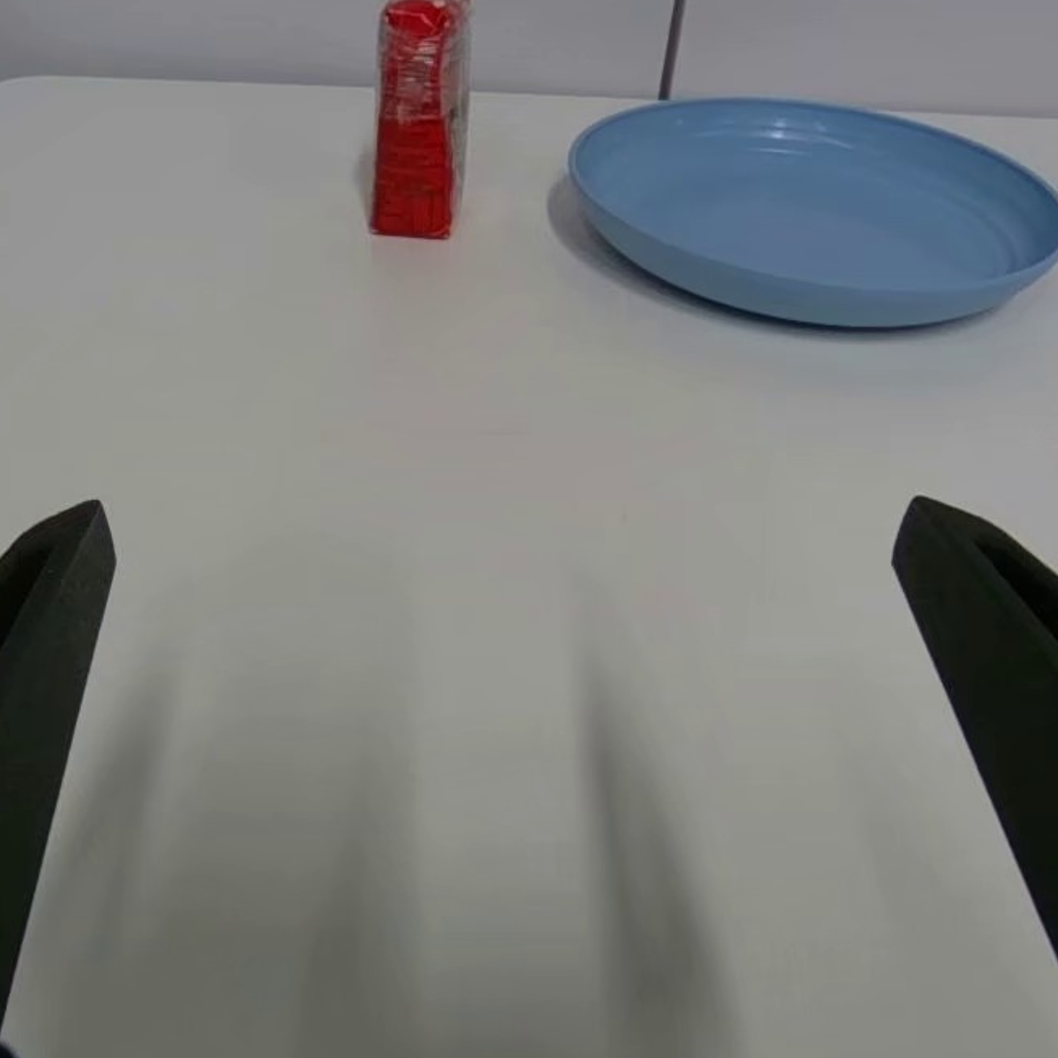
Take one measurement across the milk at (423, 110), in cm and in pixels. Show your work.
Physical span ~ 3.5 cm
Endpoints: (377, 108), (466, 113)
Span in the image = sqrt((466 - 377)**2 + (113 - 108)**2) = 89 px
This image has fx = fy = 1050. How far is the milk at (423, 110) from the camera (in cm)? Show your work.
Depth = focal length * physical span / span in the image = 1050 * 3.5 / 89 = 41.3 cm
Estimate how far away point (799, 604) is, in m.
0.271
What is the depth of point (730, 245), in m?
0.433
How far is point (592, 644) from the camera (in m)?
0.259
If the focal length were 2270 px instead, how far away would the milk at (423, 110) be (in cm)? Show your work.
Depth = focal length * physical span / span in the image = 2270 * 3.5 / 89 = 89.3 cm
